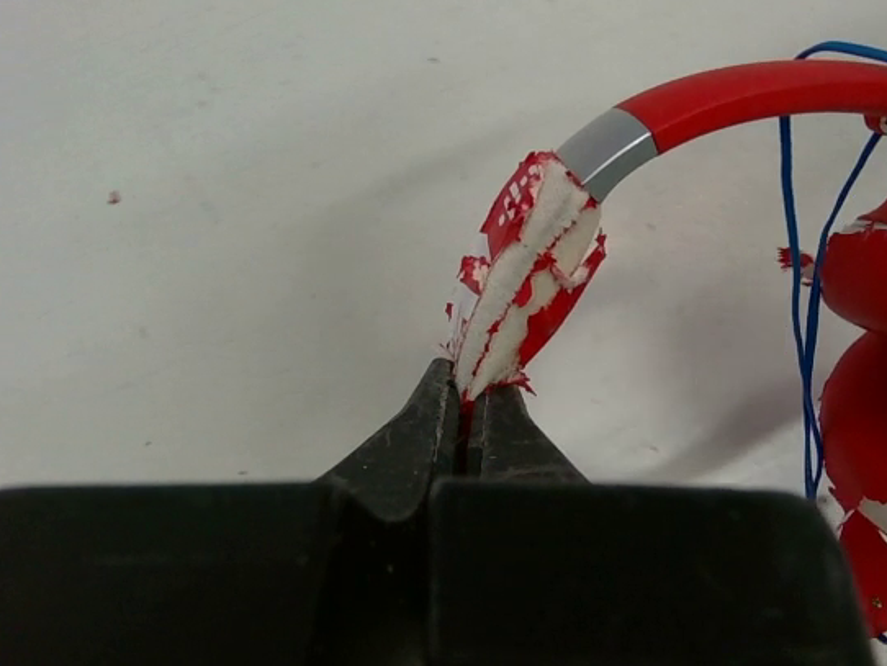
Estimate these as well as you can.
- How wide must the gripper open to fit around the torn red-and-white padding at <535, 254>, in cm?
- Approx. 2.2 cm
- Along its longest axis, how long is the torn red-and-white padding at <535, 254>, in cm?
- Approx. 4.5 cm
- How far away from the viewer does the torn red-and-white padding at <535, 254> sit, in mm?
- Approx. 113 mm
